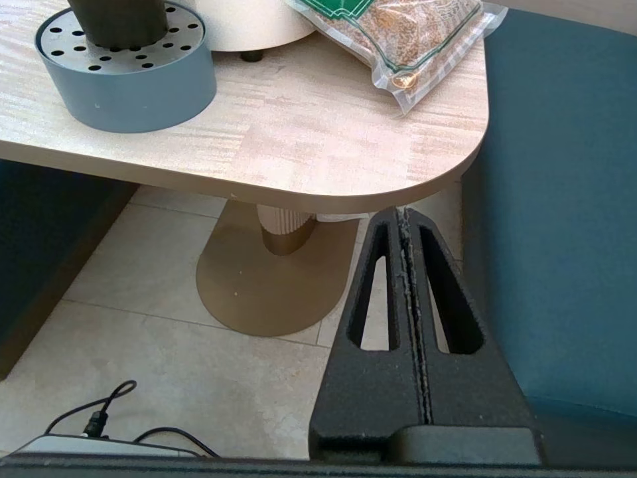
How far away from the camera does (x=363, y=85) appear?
1.265 ft

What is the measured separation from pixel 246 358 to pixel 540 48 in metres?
1.03

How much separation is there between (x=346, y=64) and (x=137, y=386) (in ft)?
2.64

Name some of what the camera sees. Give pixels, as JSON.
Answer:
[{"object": "cable", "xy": [103, 415]}]

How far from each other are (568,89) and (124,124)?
93.7 cm

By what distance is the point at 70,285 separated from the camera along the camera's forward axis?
3.471ft

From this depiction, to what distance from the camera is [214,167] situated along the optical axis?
319 mm

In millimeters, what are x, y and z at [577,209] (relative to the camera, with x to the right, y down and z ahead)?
(437, -50, 681)

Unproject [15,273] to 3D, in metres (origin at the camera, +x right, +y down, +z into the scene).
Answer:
(-0.582, 0.066, 0.880)

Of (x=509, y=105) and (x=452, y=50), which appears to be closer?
(x=452, y=50)

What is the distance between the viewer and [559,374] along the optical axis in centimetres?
51.0

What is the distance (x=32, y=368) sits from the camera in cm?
94.7

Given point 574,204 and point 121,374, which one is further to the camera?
point 121,374

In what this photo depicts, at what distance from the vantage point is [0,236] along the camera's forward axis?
82.9cm

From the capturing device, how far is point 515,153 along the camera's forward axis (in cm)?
77.1

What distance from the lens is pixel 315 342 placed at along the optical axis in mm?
977

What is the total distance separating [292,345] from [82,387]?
43.3cm

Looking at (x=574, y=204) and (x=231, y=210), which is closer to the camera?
(x=574, y=204)
